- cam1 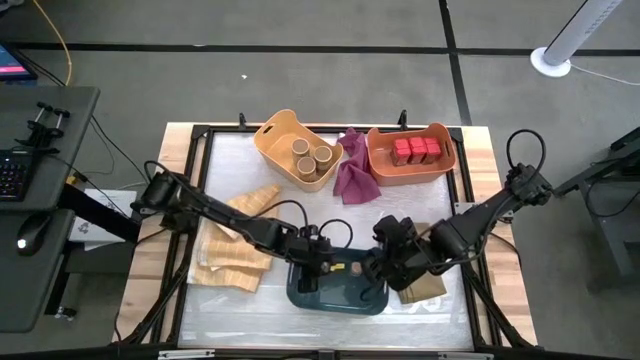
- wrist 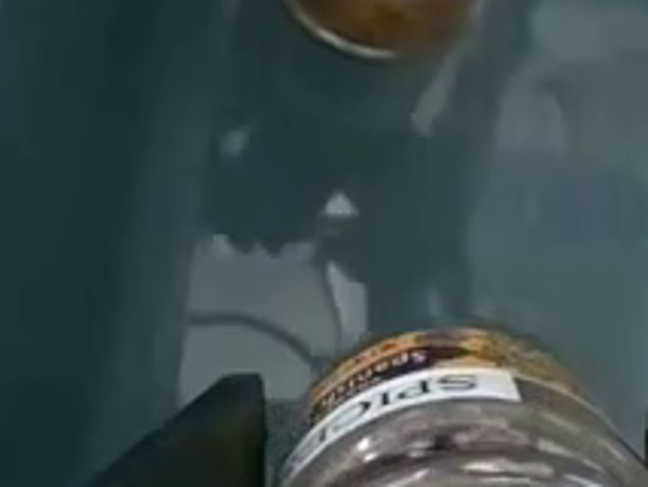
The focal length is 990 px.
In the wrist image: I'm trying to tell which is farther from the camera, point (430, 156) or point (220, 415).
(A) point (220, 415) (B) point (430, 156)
(B) point (430, 156)
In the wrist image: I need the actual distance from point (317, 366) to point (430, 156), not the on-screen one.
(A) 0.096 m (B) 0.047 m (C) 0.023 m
(B) 0.047 m
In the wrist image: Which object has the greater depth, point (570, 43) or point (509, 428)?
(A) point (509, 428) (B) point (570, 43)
(B) point (570, 43)
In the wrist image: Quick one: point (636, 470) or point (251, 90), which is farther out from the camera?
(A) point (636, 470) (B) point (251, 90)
(B) point (251, 90)
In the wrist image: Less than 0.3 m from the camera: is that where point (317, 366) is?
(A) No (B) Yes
(B) Yes
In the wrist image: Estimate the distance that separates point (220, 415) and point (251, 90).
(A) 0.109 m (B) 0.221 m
(A) 0.109 m
